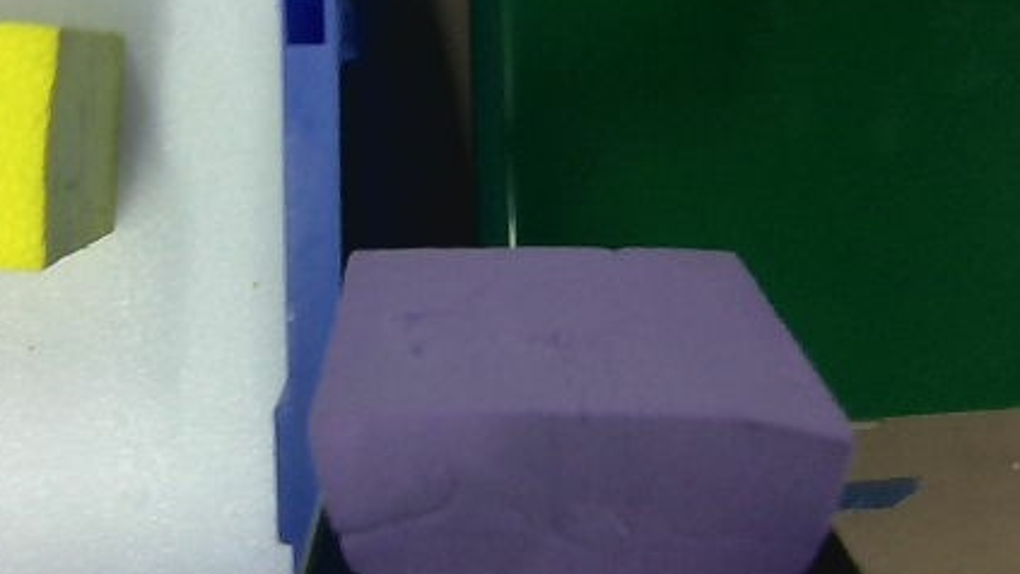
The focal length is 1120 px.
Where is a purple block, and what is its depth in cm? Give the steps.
Position in the image: (577, 440)
Opposite edges: (319, 477), (845, 477)
Apparent span = 845 - 319 = 526 px
Actual span ≈ 6.0 cm
Distance = focal length × actual span / apparent span = 1120 × 6.0 / 526 = 12.8 cm
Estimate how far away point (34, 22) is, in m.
0.332
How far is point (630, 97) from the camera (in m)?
0.304
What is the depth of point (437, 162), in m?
0.371
